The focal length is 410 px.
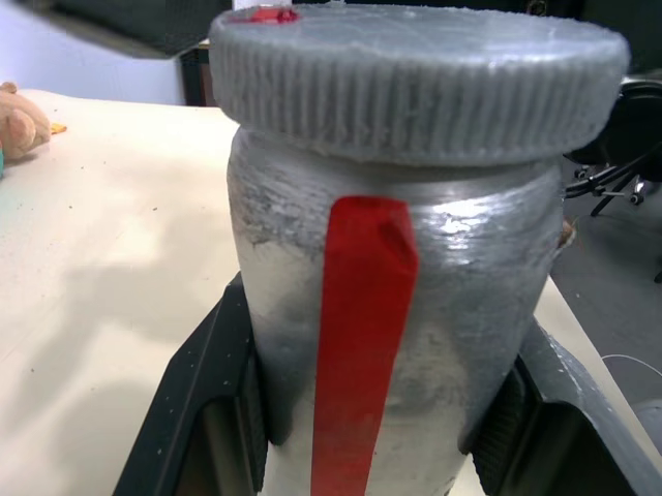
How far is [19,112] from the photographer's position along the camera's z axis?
17.25 inches

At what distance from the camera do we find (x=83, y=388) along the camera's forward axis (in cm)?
25.0

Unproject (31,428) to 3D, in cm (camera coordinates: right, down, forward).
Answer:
(-16.8, 10.1, 22.8)

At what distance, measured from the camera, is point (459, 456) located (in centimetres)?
7.1

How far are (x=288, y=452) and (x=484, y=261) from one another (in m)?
0.05

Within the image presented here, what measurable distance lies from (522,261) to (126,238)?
1.262ft

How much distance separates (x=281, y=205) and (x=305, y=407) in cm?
3.1

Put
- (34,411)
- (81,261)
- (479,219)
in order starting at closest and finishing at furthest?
(479,219) < (34,411) < (81,261)

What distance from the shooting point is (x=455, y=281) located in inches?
2.07

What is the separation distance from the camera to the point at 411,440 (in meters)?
0.06

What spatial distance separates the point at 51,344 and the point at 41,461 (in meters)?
0.09

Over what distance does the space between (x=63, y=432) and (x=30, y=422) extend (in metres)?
0.02

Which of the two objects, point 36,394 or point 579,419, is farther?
point 36,394

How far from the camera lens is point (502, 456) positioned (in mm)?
63

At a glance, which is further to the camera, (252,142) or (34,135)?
(34,135)

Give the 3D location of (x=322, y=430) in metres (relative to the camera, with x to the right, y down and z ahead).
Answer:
(-0.001, 0.028, 0.062)

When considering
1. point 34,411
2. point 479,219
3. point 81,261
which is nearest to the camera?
point 479,219

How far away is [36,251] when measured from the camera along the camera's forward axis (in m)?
0.35

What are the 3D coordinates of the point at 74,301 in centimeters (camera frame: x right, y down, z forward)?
(-19.3, 4.0, 30.9)

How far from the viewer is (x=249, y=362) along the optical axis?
63 mm

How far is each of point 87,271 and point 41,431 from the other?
143 millimetres

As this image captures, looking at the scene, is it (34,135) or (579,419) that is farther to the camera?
(34,135)

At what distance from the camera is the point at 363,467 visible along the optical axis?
0.216 feet
